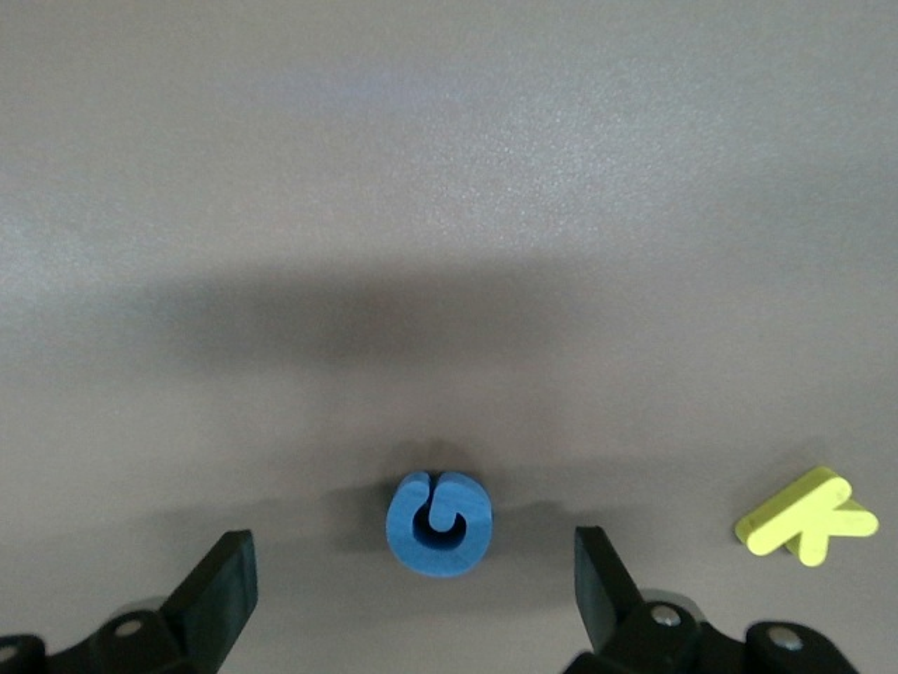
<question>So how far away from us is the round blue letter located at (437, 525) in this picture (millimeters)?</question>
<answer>159</answer>
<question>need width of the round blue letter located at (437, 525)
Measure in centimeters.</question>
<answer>3.1</answer>
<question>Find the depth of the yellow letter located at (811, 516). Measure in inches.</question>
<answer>6.1</answer>
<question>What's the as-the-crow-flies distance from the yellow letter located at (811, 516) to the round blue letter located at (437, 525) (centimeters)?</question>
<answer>10.8</answer>
